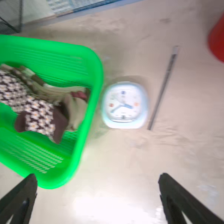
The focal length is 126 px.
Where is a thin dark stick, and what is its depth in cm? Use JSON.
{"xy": [163, 87], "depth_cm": 28.7}
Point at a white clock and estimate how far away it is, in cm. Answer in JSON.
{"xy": [124, 105], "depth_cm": 27.6}
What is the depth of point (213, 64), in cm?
26.4
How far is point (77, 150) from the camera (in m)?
0.222
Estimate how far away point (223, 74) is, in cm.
25.6
